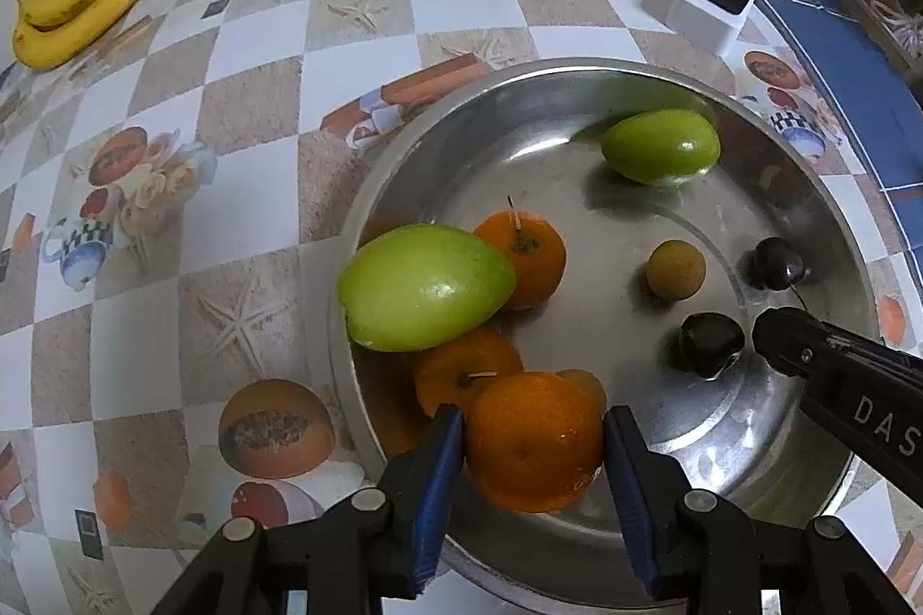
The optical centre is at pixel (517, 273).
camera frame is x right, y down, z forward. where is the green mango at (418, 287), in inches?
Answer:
[-1.2, -0.1, 4.8]
